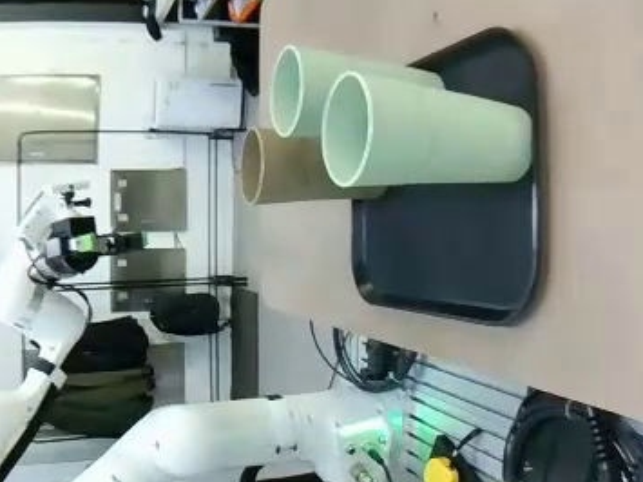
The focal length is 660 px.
depth of the spot at pixel (245, 457): 0.95 meters
the spot at pixel (638, 62)/the spot at pixel (98, 272) closer to camera: the spot at pixel (638, 62)
spatial distance the spot at pixel (638, 62) to the spot at pixel (223, 368): 4.19 meters
the spot at pixel (178, 104) depth: 4.26 meters
3D distance between the spot at pixel (247, 254) and the spot at pixel (98, 272): 1.00 meters
the spot at pixel (142, 89) z-depth: 4.28 meters
depth of the spot at pixel (247, 254): 4.45 meters
the spot at pixel (223, 368) depth: 4.40 meters
